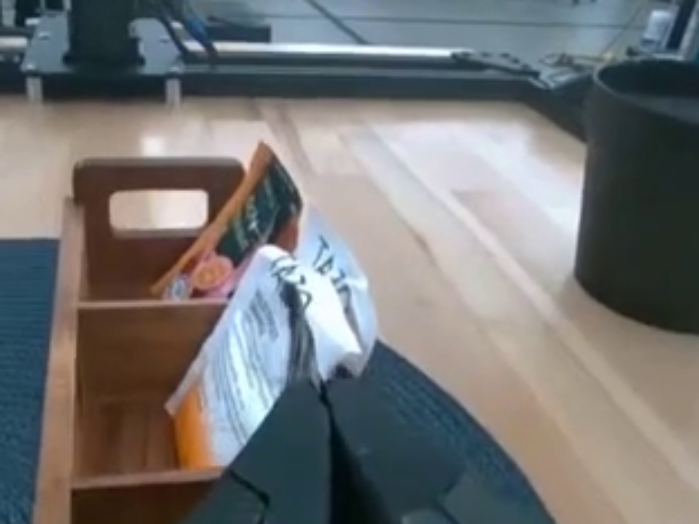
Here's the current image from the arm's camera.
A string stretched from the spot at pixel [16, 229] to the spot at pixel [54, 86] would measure 22 centimeters.
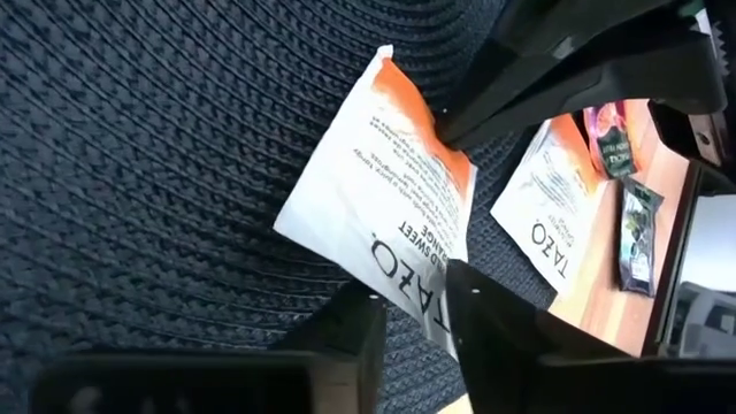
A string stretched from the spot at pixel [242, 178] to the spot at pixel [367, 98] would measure 5 centimeters.
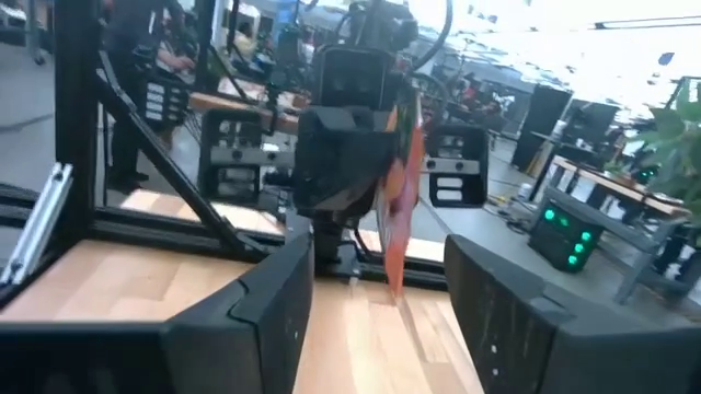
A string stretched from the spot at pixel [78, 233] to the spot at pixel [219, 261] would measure 19 centimeters.
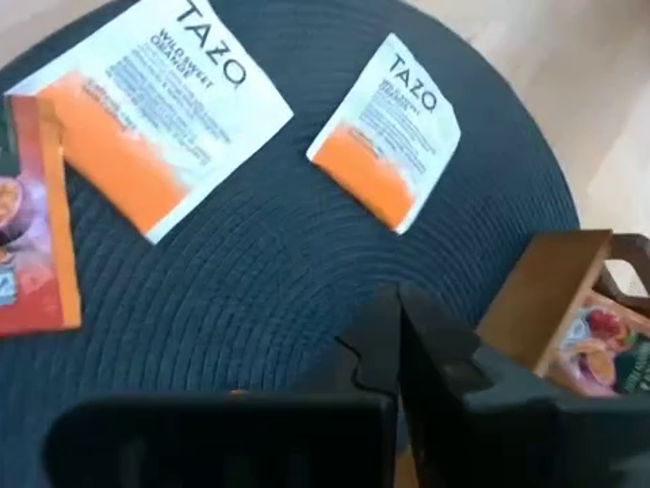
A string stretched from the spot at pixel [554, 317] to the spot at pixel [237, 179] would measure 17 centimeters.
